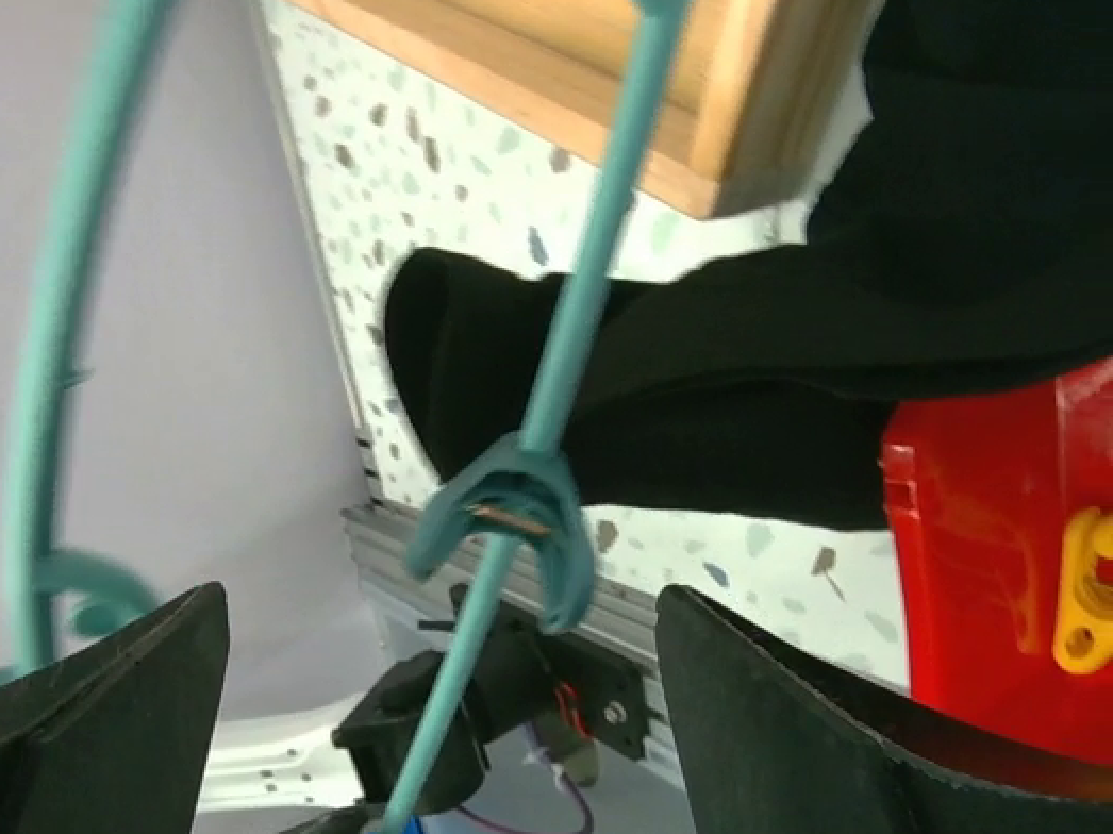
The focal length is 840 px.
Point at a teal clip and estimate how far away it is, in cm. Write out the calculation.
Location: (513, 492)
Endpoints: (436, 493), (593, 559)
Apparent span = √((593 - 436)² + (559 - 493)²) = 170 px
Actual span ≈ 3.1 cm
Depth = focal length · actual span / apparent span = 840 · 3.1 / 170 = 15.3 cm
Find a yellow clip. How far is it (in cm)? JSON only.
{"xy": [1082, 645], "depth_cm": 27.1}
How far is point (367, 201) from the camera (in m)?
0.576
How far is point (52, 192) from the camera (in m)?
0.624
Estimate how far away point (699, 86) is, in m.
0.319
